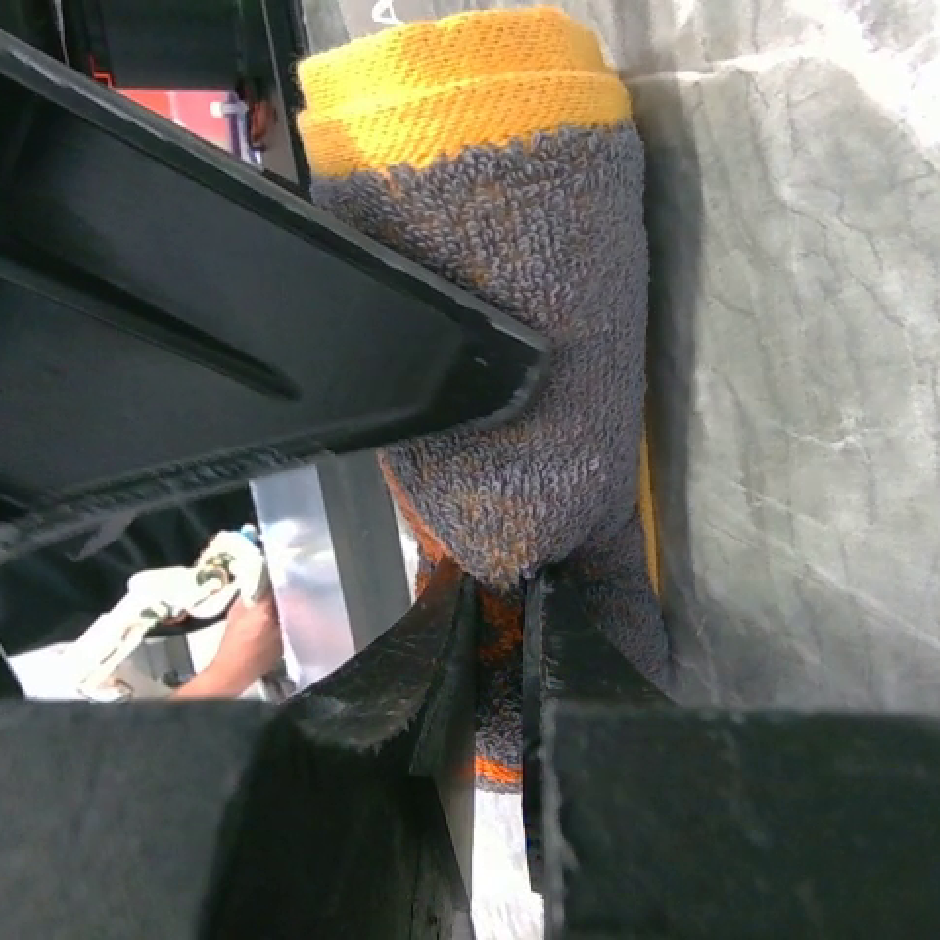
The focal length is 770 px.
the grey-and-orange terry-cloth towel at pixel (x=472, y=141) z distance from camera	10.1 centimetres.
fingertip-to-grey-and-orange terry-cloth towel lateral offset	Left 0.3 centimetres.
